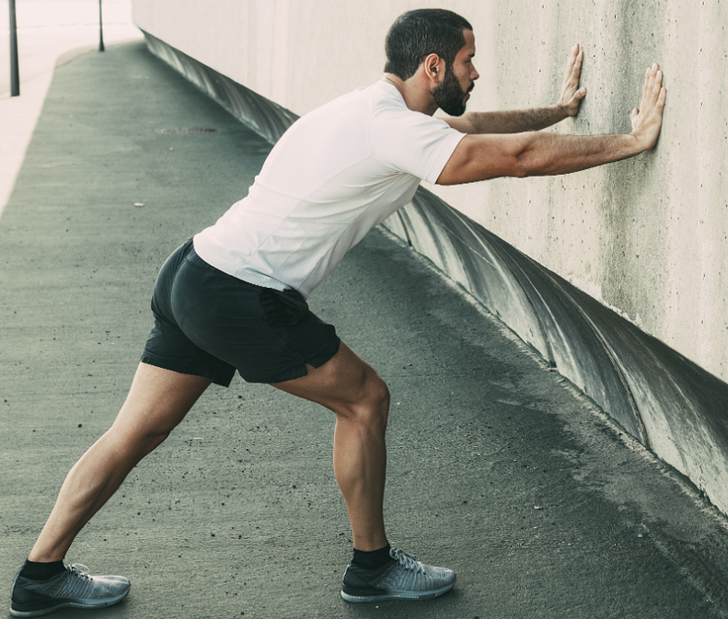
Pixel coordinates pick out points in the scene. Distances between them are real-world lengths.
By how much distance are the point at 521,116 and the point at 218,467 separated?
6.67 ft

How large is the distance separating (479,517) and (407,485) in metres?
0.40

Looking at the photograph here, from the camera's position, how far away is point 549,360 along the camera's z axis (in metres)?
5.32

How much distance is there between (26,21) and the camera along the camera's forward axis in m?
54.7

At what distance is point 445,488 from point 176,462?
4.07ft

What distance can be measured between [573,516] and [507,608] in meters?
0.69

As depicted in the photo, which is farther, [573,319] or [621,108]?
[573,319]

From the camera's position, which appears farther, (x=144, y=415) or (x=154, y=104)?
(x=154, y=104)

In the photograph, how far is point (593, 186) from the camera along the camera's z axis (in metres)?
3.81

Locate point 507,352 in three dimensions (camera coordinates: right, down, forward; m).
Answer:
(0.85, 0.26, 5.56)

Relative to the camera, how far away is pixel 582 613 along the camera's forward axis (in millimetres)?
3167

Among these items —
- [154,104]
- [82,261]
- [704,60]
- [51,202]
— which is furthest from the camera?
[154,104]

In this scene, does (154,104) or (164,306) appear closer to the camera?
(164,306)

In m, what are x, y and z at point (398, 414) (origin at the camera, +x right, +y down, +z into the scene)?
(0.17, 0.54, 4.80)

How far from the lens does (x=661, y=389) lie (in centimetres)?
391

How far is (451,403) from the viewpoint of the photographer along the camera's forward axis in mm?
4910

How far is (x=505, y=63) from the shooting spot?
4584mm

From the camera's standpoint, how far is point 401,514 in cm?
383

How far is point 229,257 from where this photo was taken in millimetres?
2961

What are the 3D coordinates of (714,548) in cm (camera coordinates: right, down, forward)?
(131, 89, 349)

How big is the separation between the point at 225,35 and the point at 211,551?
11.3 m

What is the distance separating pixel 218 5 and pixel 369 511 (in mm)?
12337

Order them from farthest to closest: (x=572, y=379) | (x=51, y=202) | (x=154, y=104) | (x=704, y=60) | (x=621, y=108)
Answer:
(x=154, y=104) > (x=51, y=202) > (x=572, y=379) > (x=621, y=108) > (x=704, y=60)
